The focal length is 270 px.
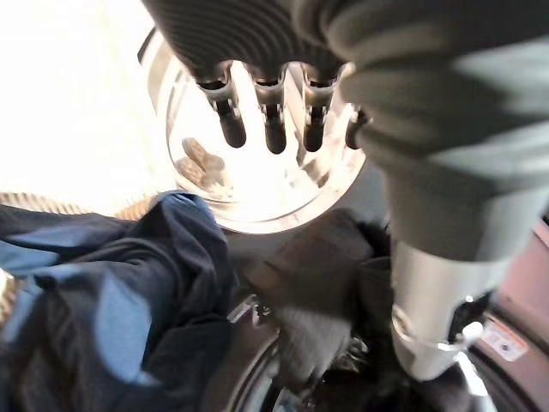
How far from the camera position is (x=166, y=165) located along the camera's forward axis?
0.254 meters

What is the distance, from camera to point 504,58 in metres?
0.043

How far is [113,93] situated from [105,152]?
0.051 metres

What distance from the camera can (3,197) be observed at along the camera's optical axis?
0.566 ft

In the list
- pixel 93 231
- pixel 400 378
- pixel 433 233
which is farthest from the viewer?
pixel 93 231

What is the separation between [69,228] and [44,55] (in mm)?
139

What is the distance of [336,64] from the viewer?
8.0 cm

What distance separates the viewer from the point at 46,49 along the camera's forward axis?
8.15 inches

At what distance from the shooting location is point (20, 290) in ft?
0.553

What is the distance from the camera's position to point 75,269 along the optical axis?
17.2 cm

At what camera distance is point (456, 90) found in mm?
46

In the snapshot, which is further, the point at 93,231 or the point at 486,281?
the point at 93,231

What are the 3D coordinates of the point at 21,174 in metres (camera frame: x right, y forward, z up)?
(-0.179, 0.185, 0.033)

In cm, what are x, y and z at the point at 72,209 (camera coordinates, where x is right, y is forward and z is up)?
(-16.5, 21.3, 1.0)

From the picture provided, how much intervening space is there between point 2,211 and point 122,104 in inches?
4.78

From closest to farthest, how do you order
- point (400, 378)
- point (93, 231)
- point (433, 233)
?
1. point (433, 233)
2. point (400, 378)
3. point (93, 231)

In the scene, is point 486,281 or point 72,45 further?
point 72,45

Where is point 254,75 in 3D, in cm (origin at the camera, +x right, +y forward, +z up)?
(-1.1, 11.0, 6.0)

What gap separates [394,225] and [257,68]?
0.062m

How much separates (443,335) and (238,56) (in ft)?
0.317

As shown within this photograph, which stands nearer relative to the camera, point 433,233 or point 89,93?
point 433,233

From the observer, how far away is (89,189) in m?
0.228

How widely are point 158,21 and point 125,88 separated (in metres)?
0.205
